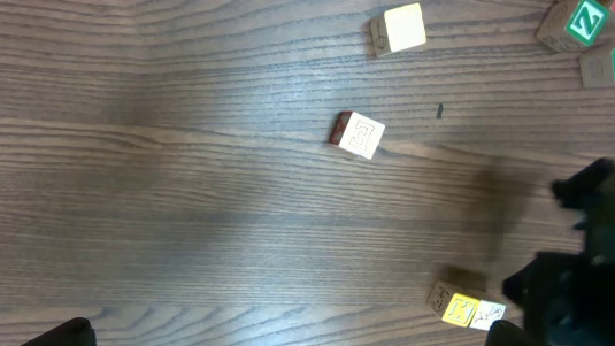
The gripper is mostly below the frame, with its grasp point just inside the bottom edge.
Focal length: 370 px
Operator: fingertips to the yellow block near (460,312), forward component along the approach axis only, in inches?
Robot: 8.0in
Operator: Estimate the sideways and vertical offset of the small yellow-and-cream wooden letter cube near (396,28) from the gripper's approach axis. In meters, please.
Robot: right 0.085m, up 0.071m
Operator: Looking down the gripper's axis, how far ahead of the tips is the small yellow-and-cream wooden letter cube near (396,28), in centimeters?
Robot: 24.5cm
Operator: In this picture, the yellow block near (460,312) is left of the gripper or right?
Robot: right
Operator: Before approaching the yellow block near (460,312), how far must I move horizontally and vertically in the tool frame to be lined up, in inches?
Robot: right 6.6in, down 6.8in
